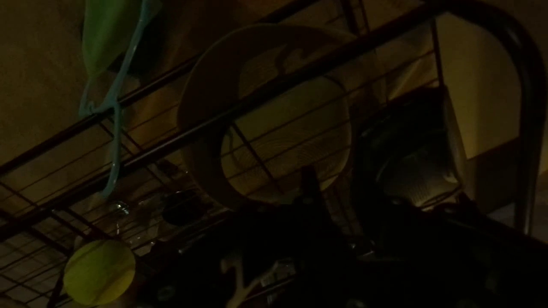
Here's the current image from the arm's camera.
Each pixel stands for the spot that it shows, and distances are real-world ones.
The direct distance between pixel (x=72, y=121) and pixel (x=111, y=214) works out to 24 cm.
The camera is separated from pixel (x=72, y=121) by 57 cm.
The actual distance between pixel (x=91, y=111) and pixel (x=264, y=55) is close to 25 cm.
